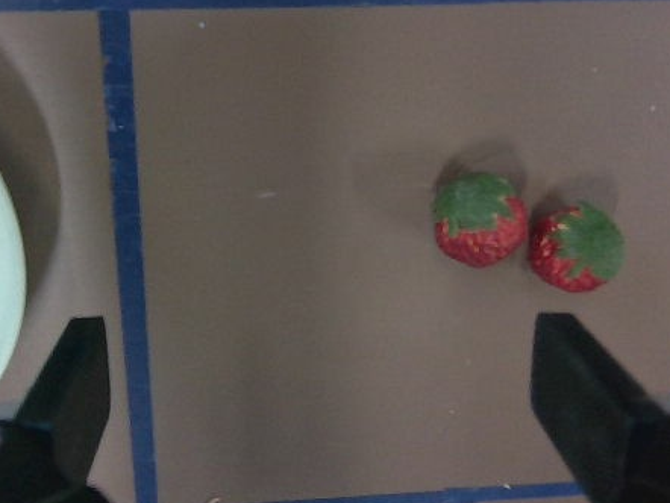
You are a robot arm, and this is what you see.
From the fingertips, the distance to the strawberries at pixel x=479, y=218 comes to 0.10 m.
